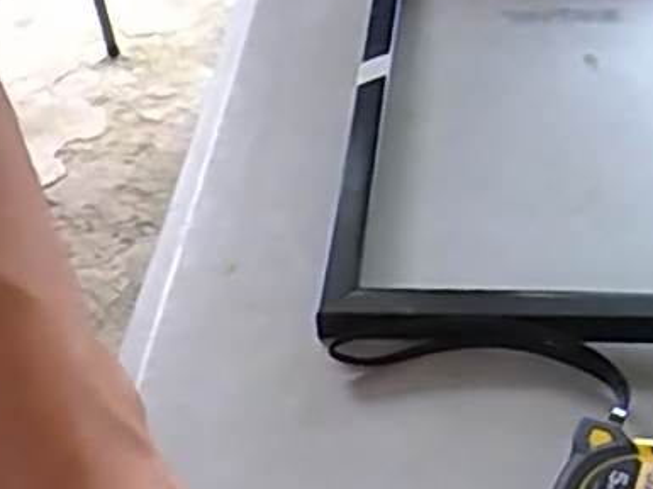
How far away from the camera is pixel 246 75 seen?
0.628 meters

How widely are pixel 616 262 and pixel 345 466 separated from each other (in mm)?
167

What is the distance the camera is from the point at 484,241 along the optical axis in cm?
48.1

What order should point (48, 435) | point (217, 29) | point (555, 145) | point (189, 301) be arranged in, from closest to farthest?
point (48, 435) < point (189, 301) < point (555, 145) < point (217, 29)

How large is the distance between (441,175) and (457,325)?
116mm

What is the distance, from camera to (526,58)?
2.048ft

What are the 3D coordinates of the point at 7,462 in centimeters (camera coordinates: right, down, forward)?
(-9.0, 6.2, 27.8)

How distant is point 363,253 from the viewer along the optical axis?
47.9cm

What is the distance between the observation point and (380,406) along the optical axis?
0.420 metres

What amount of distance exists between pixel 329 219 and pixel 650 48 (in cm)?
24.9

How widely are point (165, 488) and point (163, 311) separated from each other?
0.197 metres

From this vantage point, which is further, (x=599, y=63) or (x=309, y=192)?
(x=599, y=63)

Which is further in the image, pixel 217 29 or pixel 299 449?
pixel 217 29

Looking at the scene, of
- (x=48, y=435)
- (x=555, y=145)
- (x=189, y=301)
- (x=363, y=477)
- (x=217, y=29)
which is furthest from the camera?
(x=217, y=29)

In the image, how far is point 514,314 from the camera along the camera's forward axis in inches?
17.38

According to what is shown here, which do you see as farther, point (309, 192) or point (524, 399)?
point (309, 192)

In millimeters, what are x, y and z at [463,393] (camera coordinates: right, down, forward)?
(59, 64, 422)

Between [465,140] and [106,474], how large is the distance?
0.337 m

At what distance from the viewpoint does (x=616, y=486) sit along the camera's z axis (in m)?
0.338

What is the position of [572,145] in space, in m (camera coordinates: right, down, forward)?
(0.136, -0.054, 0.555)

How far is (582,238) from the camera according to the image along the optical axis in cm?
48.4

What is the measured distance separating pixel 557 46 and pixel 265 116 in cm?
19.0

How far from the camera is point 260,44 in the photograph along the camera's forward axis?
65.3cm
